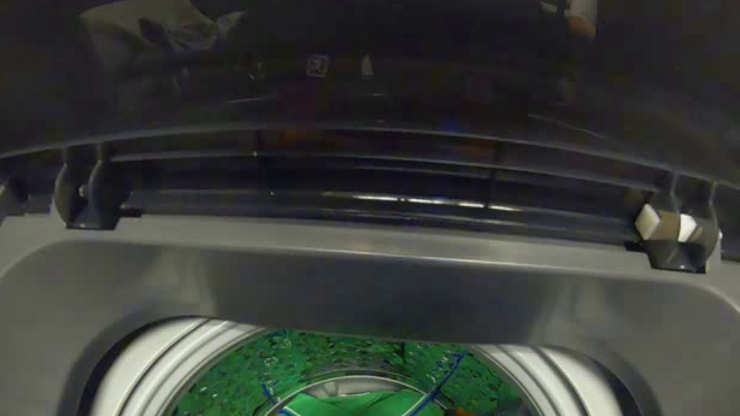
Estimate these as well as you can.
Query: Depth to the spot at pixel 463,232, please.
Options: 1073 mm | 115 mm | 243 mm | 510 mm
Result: 115 mm
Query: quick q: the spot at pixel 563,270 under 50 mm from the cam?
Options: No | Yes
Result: No
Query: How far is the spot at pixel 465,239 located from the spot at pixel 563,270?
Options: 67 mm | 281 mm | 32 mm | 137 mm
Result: 32 mm
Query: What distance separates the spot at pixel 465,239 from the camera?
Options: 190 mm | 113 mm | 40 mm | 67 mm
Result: 113 mm
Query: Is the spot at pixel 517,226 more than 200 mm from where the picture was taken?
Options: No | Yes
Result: No
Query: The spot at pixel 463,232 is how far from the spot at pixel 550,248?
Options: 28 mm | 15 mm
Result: 28 mm
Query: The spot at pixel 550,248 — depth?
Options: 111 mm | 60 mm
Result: 111 mm
